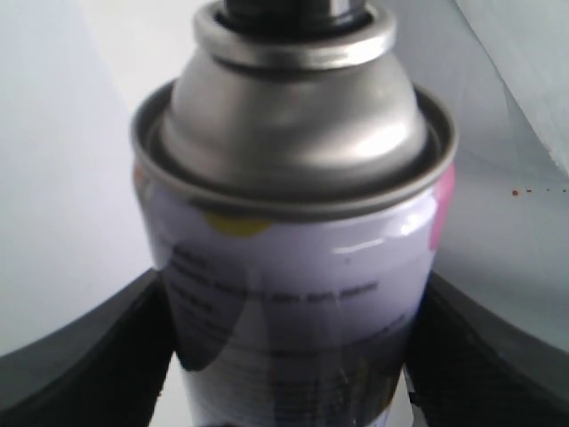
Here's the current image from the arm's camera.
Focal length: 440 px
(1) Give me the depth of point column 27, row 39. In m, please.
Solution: 0.186m
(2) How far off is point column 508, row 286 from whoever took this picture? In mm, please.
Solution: 846mm
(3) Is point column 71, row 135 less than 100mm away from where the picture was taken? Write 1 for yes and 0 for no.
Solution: 0
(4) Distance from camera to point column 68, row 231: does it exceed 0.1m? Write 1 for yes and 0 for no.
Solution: 1
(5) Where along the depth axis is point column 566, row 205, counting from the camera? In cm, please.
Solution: 72.4cm
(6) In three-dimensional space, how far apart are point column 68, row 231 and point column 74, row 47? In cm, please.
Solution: 8.5cm
